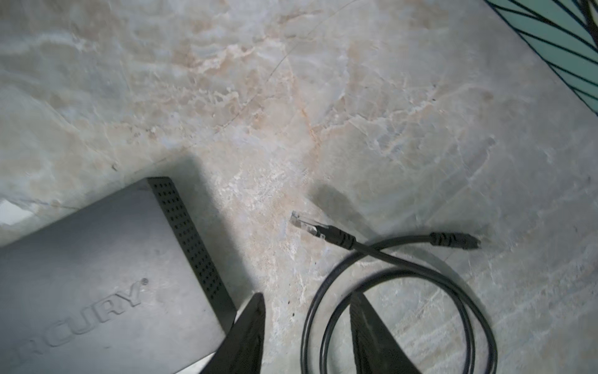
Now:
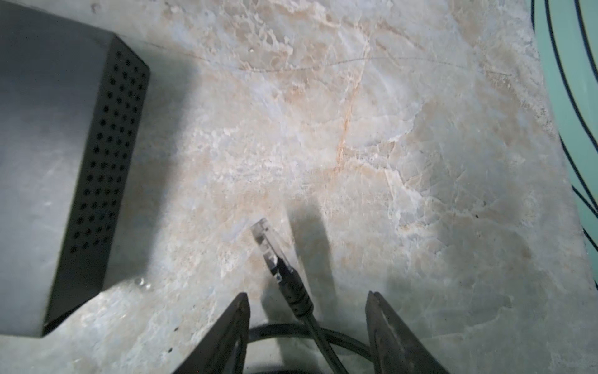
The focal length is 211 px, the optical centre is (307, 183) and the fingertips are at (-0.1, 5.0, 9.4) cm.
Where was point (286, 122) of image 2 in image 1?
[266, 142]
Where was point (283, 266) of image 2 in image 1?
[321, 228]
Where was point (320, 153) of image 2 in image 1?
[300, 144]
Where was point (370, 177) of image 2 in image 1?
[342, 133]
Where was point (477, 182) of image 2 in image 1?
[420, 75]
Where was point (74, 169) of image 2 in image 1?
[184, 259]
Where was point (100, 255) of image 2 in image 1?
[223, 292]
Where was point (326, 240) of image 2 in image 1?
[340, 193]
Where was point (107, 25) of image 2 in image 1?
[128, 170]
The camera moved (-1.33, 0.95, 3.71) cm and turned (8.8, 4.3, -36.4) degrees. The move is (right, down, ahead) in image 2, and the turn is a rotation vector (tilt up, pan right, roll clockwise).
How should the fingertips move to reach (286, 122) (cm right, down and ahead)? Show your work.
Match in image 1: (266, 142)
Lens distortion: small
With the camera's turn undone = (266, 142) rotated by (-8.8, -4.3, 36.4) degrees = (274, 152)
Shift in y = 152 - 122 = 30 px
Pixels from centre = 152 - 183 = -31 px
Depth = (focal length * move down - pixels from centre * move ahead) / shift = (211 * 0.95 - (-31) * 3.71) / 30 = (200.45 - (-115.01)) / 30 = 315.46 / 30 = 10.5 cm
Right of the camera ≈ -1.0 cm
Down from the camera ≈ -2.8 cm
From the fingertips = (right, down, depth) - fingertips = (-1.0, -2.8, 10.5) - (-0.1, 5.0, 9.4) = (-0.9, -7.8, 1.1) cm
Between the fingers? no
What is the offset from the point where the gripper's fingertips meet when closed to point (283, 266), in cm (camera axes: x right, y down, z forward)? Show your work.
Match in image 1: (321, 228)
Lens distortion: small, but non-square pixels can throw off triangulation
Estimated depth ≈ 9.0 cm
Right of the camera ≈ -1.0 cm
Down from the camera ≈ 3.3 cm
From the fingertips = (right, down, depth) - fingertips = (-1.0, 3.3, 9.0) - (-0.1, 5.0, 9.4) = (-0.9, -1.7, -0.4) cm
Between the fingers? maybe
